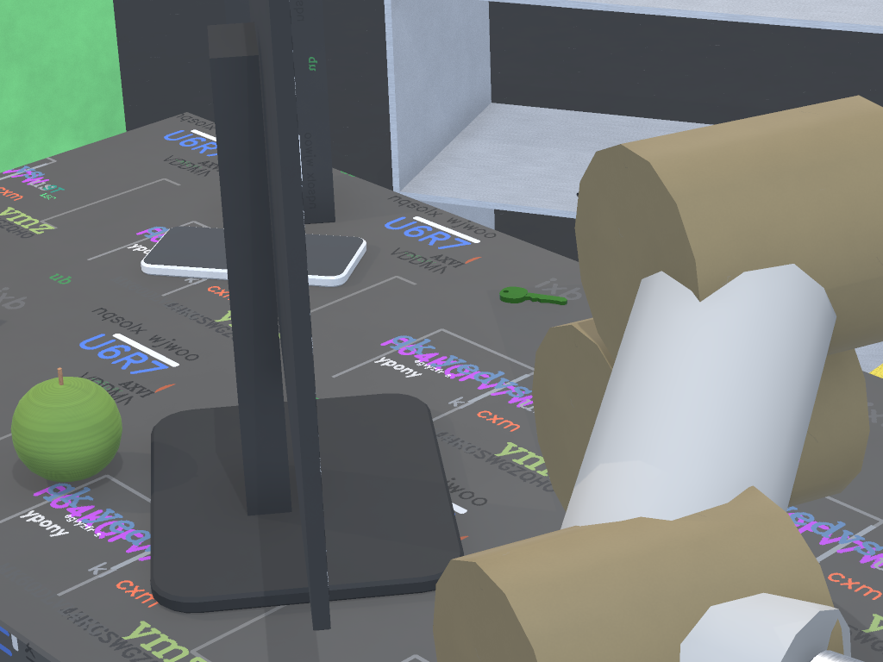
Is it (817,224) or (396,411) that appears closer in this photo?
(817,224)

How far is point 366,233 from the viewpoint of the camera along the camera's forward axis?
165.1 centimetres

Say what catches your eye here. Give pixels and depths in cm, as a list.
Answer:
- monitor [365,440]: 134.5 cm

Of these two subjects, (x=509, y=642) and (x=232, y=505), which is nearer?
(x=509, y=642)

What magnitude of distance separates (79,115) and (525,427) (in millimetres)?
733

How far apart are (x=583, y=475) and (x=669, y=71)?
9.753 ft

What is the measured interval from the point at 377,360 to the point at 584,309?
6.03 inches

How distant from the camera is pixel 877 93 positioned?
3.67 meters

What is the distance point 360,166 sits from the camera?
345.6 cm

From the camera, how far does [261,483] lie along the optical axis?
1.26m

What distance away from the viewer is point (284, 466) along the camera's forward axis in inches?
49.53

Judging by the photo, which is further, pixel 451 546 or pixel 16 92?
pixel 16 92

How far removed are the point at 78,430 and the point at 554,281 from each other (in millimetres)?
402

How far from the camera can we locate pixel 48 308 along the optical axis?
1553mm

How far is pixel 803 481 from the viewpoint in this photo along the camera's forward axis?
1.04 metres

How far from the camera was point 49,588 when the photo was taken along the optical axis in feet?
4.02

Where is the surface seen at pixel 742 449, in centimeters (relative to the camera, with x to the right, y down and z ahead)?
(11.6, 4.6, 87.0)

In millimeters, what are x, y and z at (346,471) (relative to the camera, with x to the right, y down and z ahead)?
(-55, 81, 1311)
